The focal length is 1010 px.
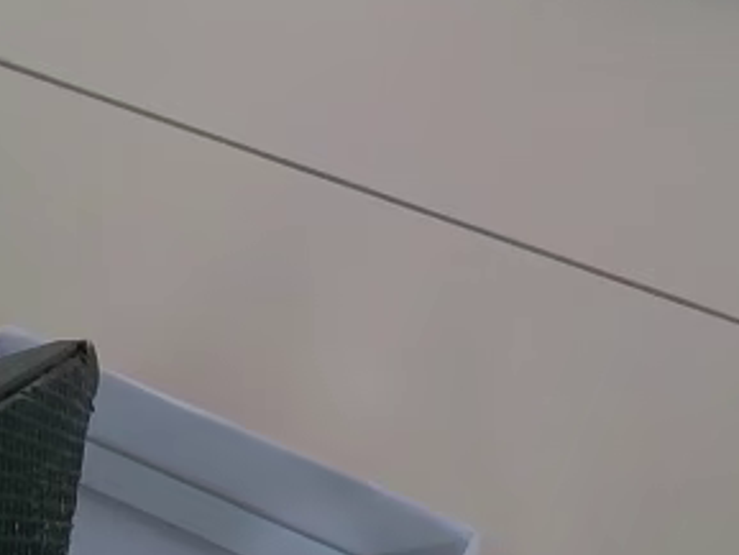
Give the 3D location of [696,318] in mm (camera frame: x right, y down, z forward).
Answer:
(82, 10, 254)

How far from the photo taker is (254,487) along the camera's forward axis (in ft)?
0.629

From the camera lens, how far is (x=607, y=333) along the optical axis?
0.245 m

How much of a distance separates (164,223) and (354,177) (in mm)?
53

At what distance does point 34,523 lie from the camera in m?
0.083

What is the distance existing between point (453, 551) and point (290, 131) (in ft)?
0.444

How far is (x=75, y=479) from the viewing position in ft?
0.310

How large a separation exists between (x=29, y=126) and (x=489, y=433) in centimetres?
14.2

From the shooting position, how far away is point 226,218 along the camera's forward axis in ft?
0.822

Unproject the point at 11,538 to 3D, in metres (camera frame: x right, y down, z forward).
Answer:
(-0.028, 0.020, 0.077)

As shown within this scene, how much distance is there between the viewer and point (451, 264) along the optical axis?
25.3 centimetres

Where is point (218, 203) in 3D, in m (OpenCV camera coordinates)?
(-0.038, -0.019, 0.254)

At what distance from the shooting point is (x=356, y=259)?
0.816 ft

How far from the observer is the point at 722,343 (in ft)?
0.818

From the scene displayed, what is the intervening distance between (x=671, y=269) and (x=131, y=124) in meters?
0.147

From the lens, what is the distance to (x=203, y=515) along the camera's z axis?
19.0 cm

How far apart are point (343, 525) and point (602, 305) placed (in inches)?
3.81
